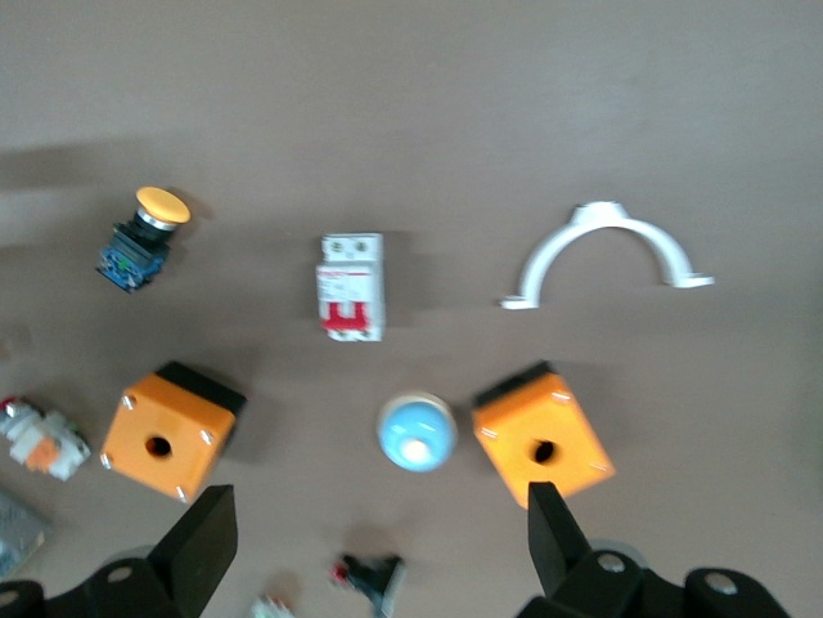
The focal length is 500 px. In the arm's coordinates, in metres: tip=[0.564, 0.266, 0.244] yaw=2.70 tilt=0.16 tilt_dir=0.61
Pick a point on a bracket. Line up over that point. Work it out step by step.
Bracket: pixel (596, 215)
Spot straight below the gripper: (422, 306)
Gap right in the image ≈ 0.130 m
Gap up in the image ≈ 0.074 m
Image right, in the arm's axes = (cos(yaw), sin(yaw)) = (cos(2.70), sin(2.70)) = (-0.904, 0.427)
Image up, in the arm's axes = (-sin(yaw), cos(yaw)) = (-0.427, -0.904)
Move = gap right × image right + gap up × image up = 0.130 × (-0.904, 0.427) + 0.074 × (-0.427, -0.904) = (-0.149, -0.011) m
Target = tip + move = (0.564, 0.266) + (-0.149, -0.011) = (0.415, 0.255) m
Length of the move = √((-0.149)² + (-0.011)²) = 0.149 m
Already lined up (within 0.02 m)? 0.149 ≥ 0.02, so no
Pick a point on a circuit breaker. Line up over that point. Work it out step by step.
Circuit breaker: pixel (350, 273)
Spot straight below the gripper: (422, 306)
Gap right in the image ≈ -0.044 m
Gap up in the image ≈ 0.040 m
Image right, in the arm's axes = (cos(yaw), sin(yaw)) = (cos(2.70), sin(2.70)) = (-0.904, 0.427)
Image up, in the arm's axes = (-sin(yaw), cos(yaw)) = (-0.427, -0.904)
Move = gap right × image right + gap up × image up = -0.044 × (-0.904, 0.427) + 0.040 × (-0.427, -0.904) = (0.023, -0.055) m
Target = tip + move = (0.564, 0.266) + (0.023, -0.055) = (0.587, 0.211) m
Length of the move = √(0.023² + (-0.055)²) = 0.060 m
Already lined up (within 0.02 m)? 0.060 ≥ 0.02, so no
